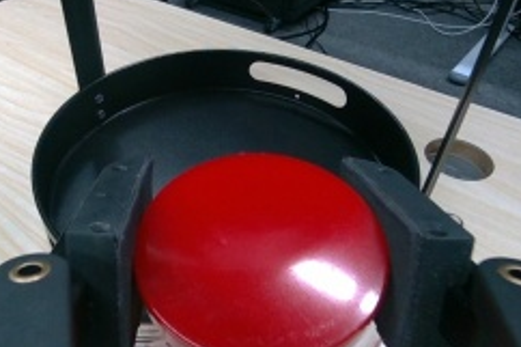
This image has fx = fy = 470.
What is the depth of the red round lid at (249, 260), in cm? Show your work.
True size ≈ 4.2 cm
Edge pixels: (136, 260), (386, 260)
Size in the image = 386 − 136 = 250 px
Depth = focal length × true size ÷ size in the image = 470 × 4.2 ÷ 250 = 7.9 cm
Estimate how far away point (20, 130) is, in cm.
39.2
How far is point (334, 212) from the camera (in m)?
0.085
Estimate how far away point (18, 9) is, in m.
0.570
